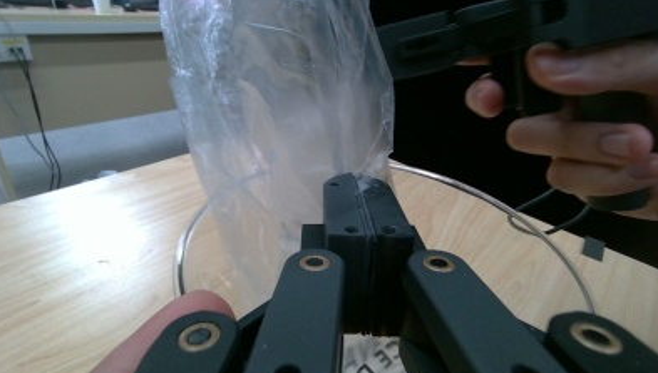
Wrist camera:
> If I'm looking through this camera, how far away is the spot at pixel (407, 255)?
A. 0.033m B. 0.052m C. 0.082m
C
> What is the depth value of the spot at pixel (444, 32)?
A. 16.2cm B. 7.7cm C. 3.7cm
A
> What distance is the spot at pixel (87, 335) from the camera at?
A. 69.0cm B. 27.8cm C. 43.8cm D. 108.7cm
B
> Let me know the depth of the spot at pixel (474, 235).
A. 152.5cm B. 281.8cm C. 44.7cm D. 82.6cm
C
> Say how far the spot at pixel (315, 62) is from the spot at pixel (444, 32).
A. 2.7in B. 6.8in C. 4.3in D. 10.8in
A
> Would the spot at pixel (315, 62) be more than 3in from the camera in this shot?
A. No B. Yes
B
